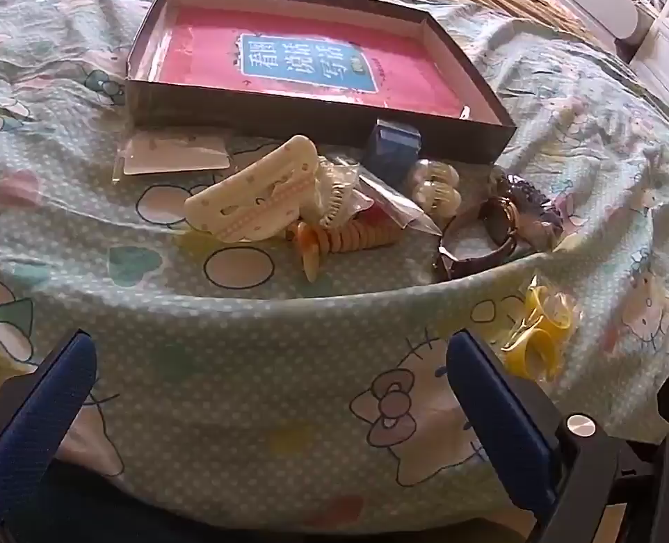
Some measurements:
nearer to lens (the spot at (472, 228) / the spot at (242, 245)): The spot at (242, 245)
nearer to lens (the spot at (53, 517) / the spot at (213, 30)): The spot at (53, 517)
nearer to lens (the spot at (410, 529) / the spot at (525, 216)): The spot at (410, 529)
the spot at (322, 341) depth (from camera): 20.1 cm
